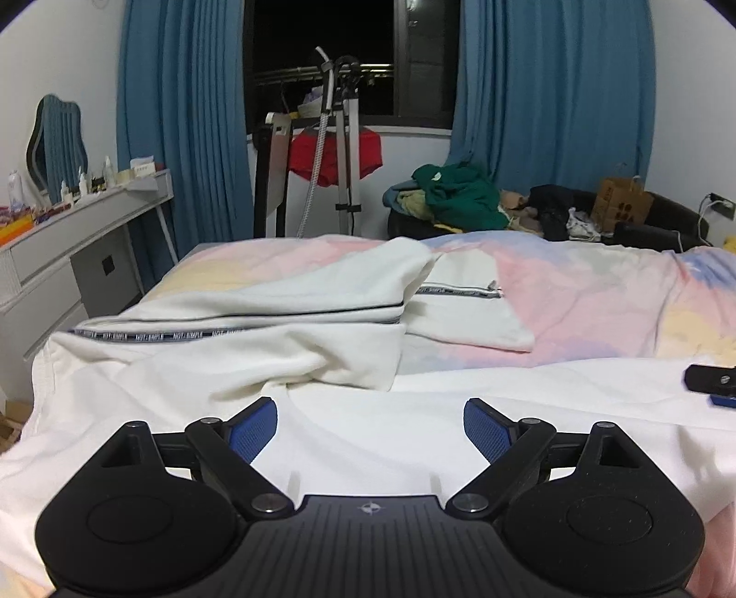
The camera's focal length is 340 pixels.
Give the pixel coordinates of a bed.
Answer:
<598, 294>
